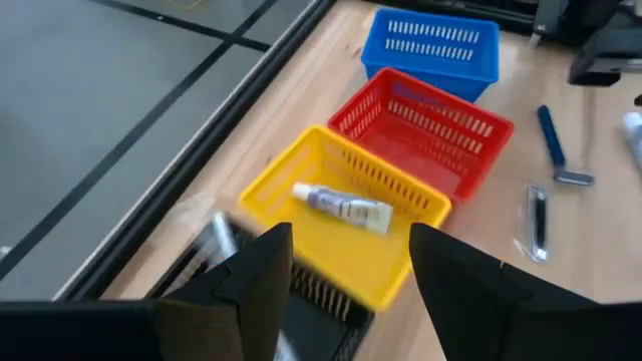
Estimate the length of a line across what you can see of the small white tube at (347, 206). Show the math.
Real span ≈ 10.3 cm
Opposite edges: (292, 188), (390, 221)
Apparent span = √((390 - 292)² + (221 - 188)²) = 103 px
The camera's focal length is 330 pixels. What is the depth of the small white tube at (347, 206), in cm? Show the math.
Depth = focal length · real span / apparent span = 330 · 10.3 / 103 = 33.0 cm
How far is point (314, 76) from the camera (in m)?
0.45
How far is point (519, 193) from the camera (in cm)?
33.8
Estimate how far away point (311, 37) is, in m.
0.49
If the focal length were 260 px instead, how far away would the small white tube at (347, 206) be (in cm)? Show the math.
Depth = focal length · real span / apparent span = 260 · 10.3 / 103 = 26.0 cm
